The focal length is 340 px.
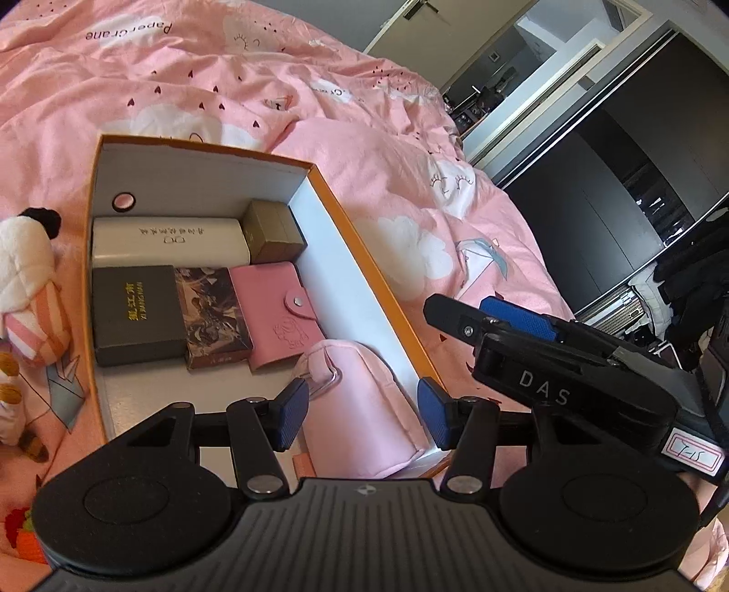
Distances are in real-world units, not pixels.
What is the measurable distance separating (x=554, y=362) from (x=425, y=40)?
2.349 metres

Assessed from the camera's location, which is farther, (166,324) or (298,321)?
(298,321)

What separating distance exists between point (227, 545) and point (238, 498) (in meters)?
0.015

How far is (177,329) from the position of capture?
0.230 metres

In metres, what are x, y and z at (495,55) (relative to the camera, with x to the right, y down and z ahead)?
(2.087, -3.997, 4.093)

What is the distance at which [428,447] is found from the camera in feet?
0.735

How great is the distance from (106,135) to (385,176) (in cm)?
36.4

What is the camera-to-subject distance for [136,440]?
0.222 feet

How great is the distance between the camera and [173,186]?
0.849ft

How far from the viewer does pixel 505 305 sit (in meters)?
0.210

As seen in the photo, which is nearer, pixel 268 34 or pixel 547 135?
pixel 268 34

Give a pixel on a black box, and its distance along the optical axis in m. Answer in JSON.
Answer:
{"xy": [136, 313], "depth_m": 0.213}

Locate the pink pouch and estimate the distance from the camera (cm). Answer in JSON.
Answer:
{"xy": [365, 400], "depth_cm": 23.9}

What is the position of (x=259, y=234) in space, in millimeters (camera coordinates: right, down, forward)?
(-102, -67, 312)

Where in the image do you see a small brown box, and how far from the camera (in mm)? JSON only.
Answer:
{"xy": [273, 232], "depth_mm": 317}

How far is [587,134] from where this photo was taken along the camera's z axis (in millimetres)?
1491

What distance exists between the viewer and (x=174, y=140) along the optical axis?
0.220 metres

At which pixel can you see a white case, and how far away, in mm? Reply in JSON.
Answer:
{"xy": [168, 241], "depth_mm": 270}

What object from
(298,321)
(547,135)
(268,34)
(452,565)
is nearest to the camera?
(452,565)

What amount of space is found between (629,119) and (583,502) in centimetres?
219.7

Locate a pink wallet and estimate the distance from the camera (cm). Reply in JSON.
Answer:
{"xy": [278, 318], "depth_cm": 30.8}

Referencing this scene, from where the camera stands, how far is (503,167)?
188.2cm
